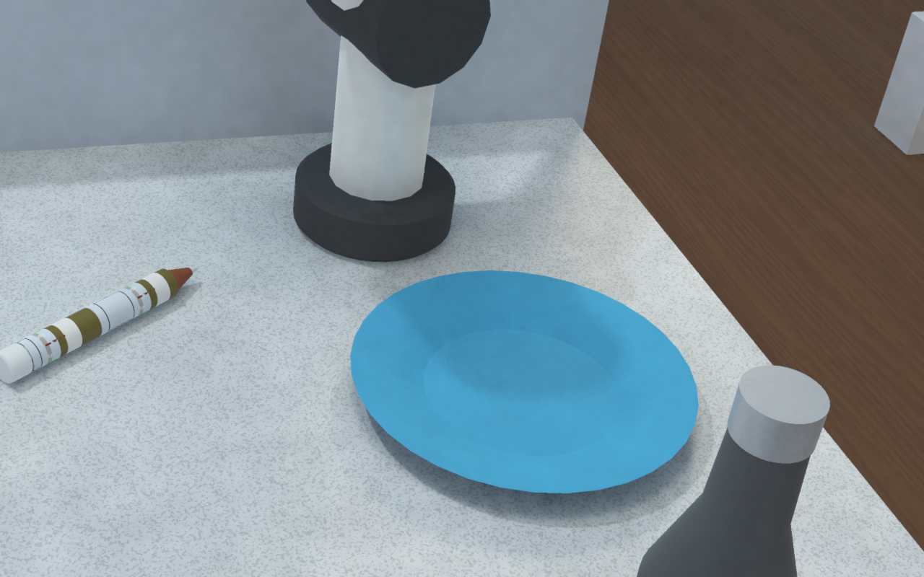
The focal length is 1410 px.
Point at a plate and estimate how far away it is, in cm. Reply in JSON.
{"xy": [524, 381], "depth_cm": 81.6}
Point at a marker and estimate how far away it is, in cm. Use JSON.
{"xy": [90, 322], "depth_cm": 79.2}
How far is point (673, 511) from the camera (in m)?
0.749
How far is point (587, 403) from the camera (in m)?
0.807
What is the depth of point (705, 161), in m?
2.805
